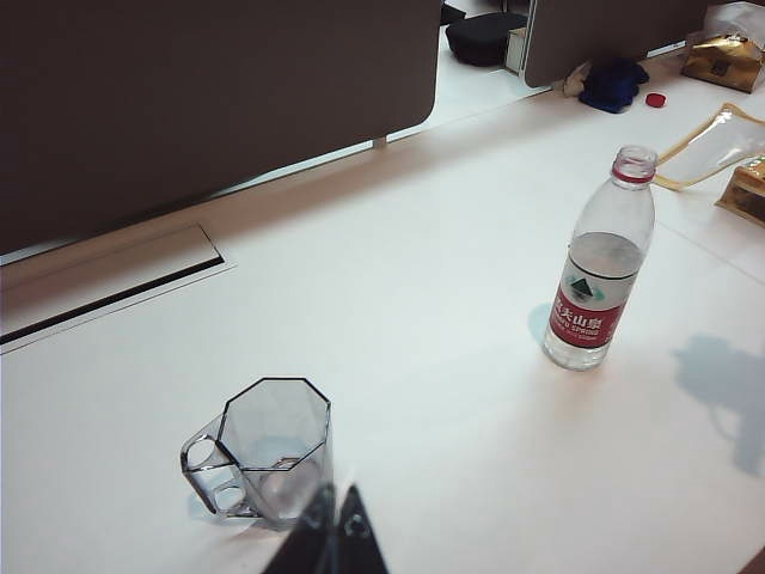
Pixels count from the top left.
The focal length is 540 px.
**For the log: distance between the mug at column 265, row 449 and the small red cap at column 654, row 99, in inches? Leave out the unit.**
36.8

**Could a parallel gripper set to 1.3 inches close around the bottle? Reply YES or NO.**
NO

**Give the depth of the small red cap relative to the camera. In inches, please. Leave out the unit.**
39.4

